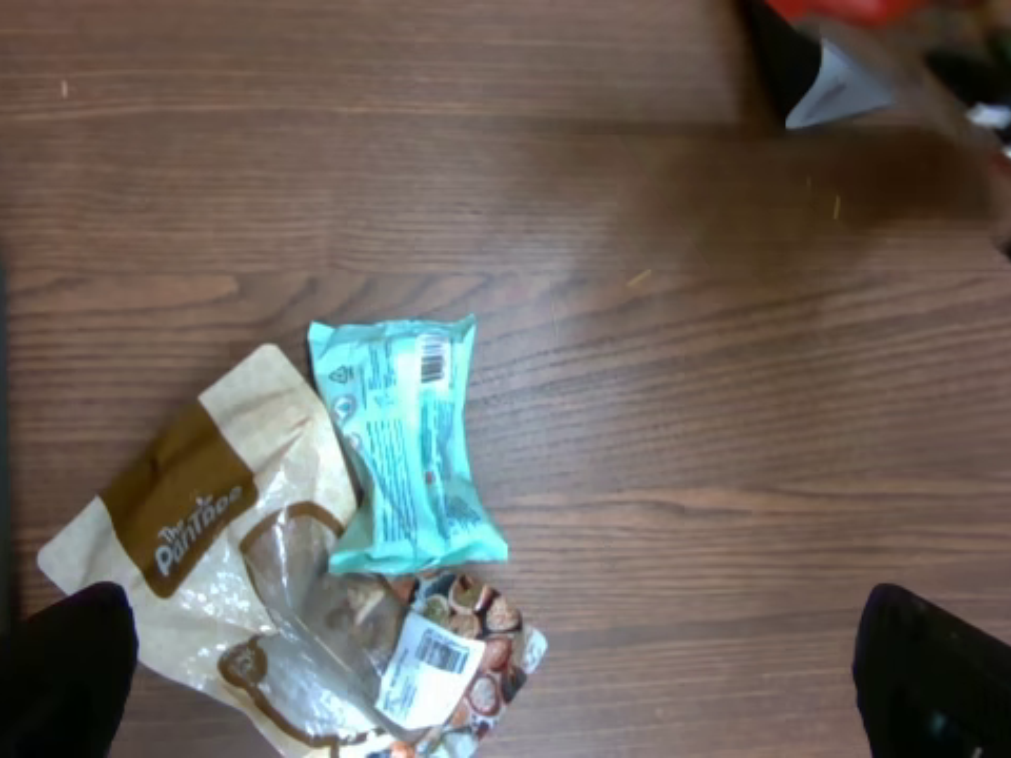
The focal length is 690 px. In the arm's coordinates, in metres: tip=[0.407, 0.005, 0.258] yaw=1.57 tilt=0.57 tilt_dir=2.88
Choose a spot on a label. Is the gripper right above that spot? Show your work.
Label: pixel (432, 666)
Spot straight below the gripper: (404, 498)
Error right in the image: about 0.014 m
Error up in the image: about -0.073 m
Image right, in the arm's axes = (cos(yaw), sin(yaw)) = (cos(1.57), sin(1.57)) = (0.001, 1.000)
Image up, in the arm's axes = (-sin(yaw), cos(yaw)) = (-1.000, 0.001)
Move = error right * image right + error up * image up = 0.014 * (0.001, 1.000) + (-0.073) * (-1.000, 0.001) = (0.073, 0.014) m
Goal = tip + move = (0.407, 0.005) + (0.073, 0.014) = (0.480, 0.019) m
Length of the move = sqrt(0.073^2 + 0.014^2) = 0.074 m
Lined up (within 0.02 m)? 0.074 >= 0.02, so no
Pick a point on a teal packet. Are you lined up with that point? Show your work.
Teal packet: pixel (390, 367)
Spot straight below the gripper: (404, 498)
Error right in the image: about -0.007 m
Error up in the image: about 0.064 m
Image right, in the arm's axes = (cos(yaw), sin(yaw)) = (cos(1.57), sin(1.57)) = (0.001, 1.000)
Image up, in the arm's axes = (-sin(yaw), cos(yaw)) = (-1.000, 0.001)
Move = error right * image right + error up * image up = -0.007 * (0.001, 1.000) + 0.064 * (-1.000, 0.001) = (-0.064, -0.007) m
Goal = tip + move = (0.407, 0.005) + (-0.064, -0.007) = (0.343, -0.002) m
Length of the move = sqrt((-0.064)^2 + (-0.007)^2) = 0.064 m
Lined up (within 0.02 m)? 0.064 >= 0.02, so no
